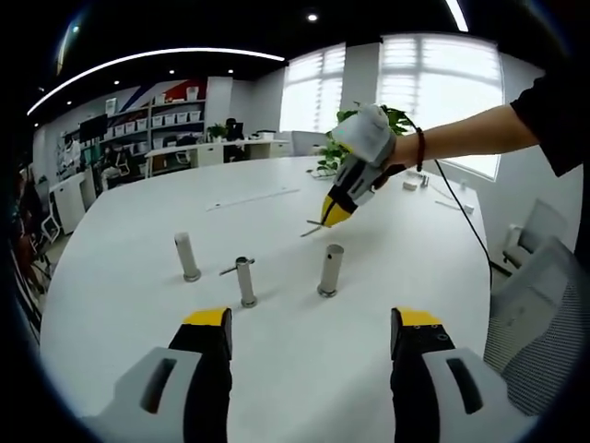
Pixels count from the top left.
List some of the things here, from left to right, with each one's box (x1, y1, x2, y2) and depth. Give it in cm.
- white storage bin: [152, 115, 163, 127], 320.5 cm
- white storage bin: [164, 114, 175, 126], 343.5 cm
- white cylindrical post: [174, 233, 201, 281], 22.1 cm
- white storage bin: [186, 87, 199, 102], 355.8 cm
- white storage bin: [189, 111, 201, 122], 386.6 cm
- white storage bin: [196, 145, 224, 167], 253.4 cm
- green potted plant: [207, 124, 228, 142], 284.6 cm
- green potted plant: [316, 102, 414, 176], 79.8 cm
- white cylindrical post: [317, 245, 344, 297], 20.4 cm

